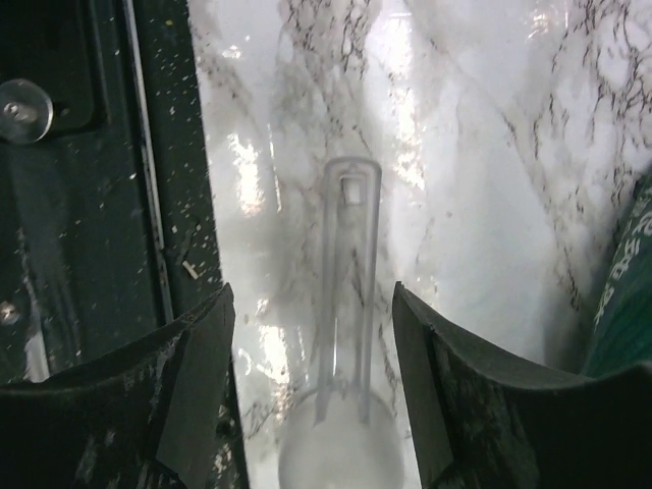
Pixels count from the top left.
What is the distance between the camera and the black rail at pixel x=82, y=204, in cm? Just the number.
19.8

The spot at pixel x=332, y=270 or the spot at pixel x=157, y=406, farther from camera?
spot at pixel x=332, y=270

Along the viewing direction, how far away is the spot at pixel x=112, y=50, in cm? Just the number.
19.0

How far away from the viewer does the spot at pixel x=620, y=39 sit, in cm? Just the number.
17.9

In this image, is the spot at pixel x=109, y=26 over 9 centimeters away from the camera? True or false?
true

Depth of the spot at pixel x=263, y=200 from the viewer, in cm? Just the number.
19.4

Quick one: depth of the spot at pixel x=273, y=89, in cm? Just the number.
18.9

